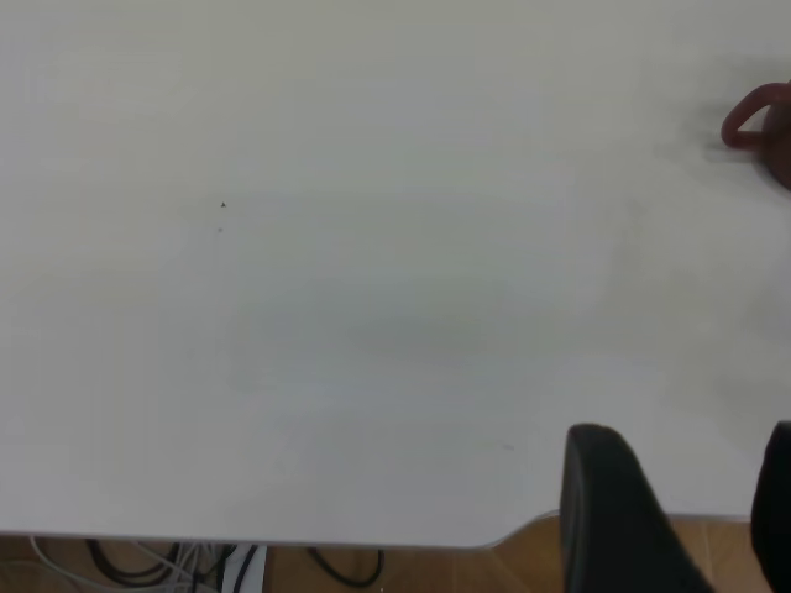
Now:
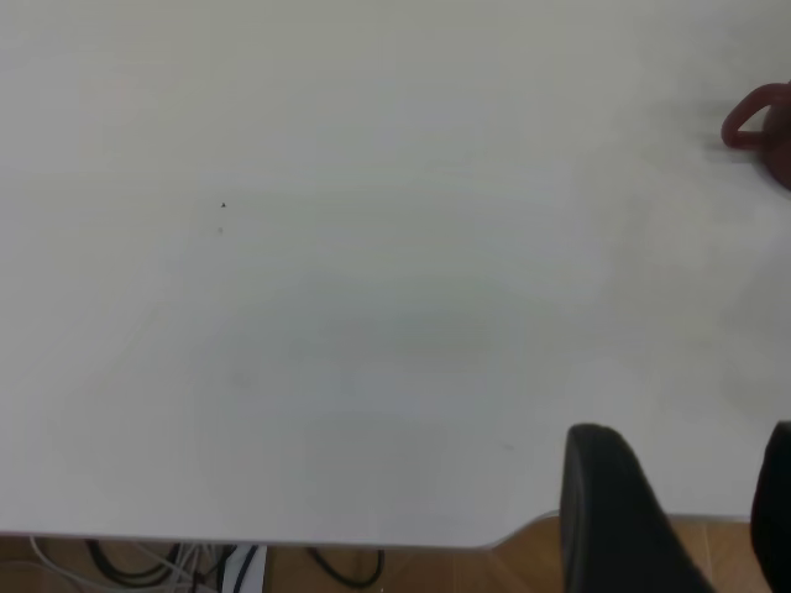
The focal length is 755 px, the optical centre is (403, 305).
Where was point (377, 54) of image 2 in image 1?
[377, 54]
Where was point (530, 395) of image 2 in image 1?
[530, 395]
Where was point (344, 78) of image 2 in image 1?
[343, 78]
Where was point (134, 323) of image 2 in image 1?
[133, 322]
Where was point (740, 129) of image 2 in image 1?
[740, 128]
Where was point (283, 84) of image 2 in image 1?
[283, 84]
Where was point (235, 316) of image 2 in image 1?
[234, 316]
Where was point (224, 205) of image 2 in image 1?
[223, 204]
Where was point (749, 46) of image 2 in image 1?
[749, 46]
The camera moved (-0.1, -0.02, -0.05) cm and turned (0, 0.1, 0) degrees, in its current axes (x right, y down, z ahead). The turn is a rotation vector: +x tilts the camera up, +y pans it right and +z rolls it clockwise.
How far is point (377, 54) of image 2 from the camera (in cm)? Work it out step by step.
In image 1: (377, 54)
Lens distortion: small
Without the rotation = (377, 54) rotated by (0, -0.1, 0) degrees = (376, 54)
Shift in x = 376 - 377 = -1 px, too small to triangulate
Estimated depth: about 59.9 cm
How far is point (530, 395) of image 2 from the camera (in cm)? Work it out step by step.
In image 1: (530, 395)
Lens distortion: small
Without the rotation = (530, 395) rotated by (0, -0.1, 0) degrees = (529, 395)
Shift in x = 529 - 530 = -1 px, too small to triangulate
Estimated depth: about 47.7 cm
